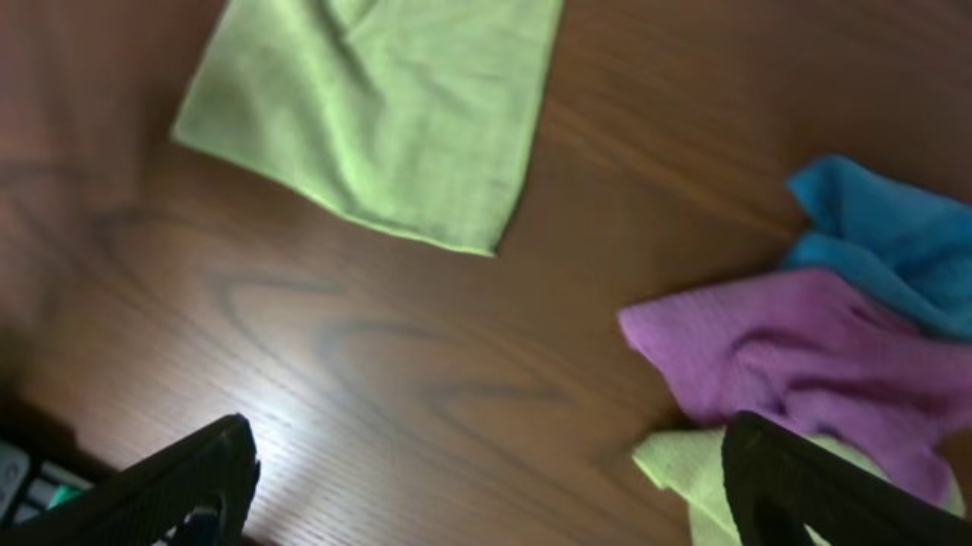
If a grasp were aimed at the exact centre of this view, on which side of the gripper would the purple cloth at (778, 346) be, left or right?
=> Right
Scanning the photo from its right edge to its left, does the centre come before or after the purple cloth at (778, 346)?
=> After
To reach the lime-green cloth at (679, 455) from the image centre, should the gripper move towards or away from the image's right edge?
=> Towards
